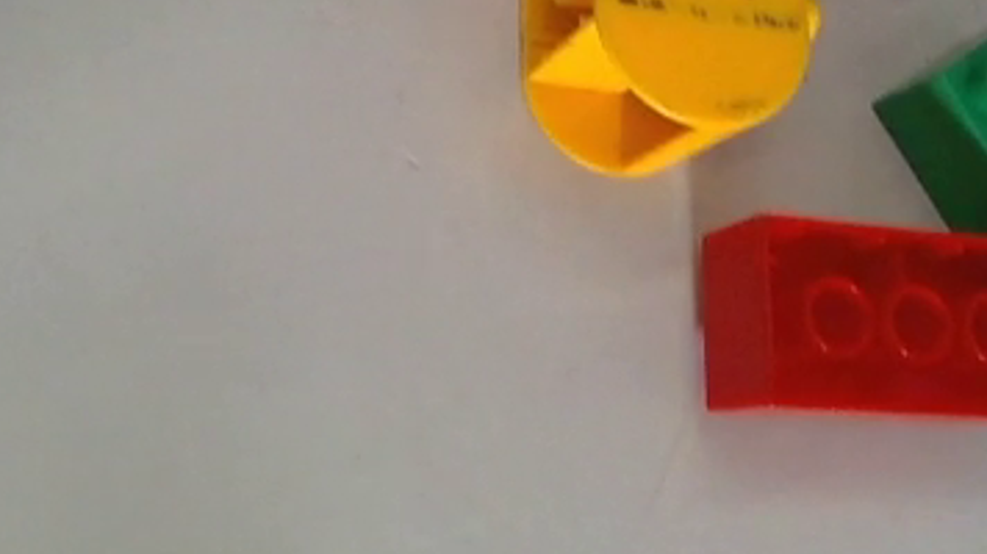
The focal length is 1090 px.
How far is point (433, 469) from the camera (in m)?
0.175
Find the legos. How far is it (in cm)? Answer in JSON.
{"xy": [894, 317], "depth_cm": 18.0}
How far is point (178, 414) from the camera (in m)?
0.166
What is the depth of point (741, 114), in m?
0.168
